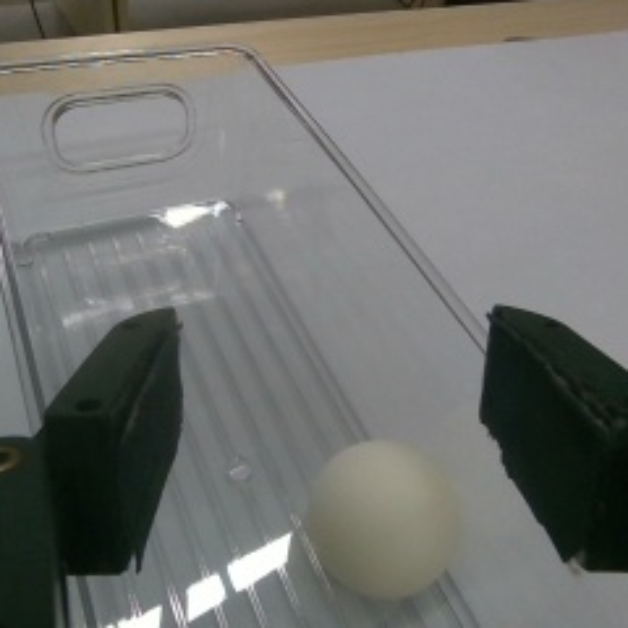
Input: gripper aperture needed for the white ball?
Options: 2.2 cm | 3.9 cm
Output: 3.9 cm
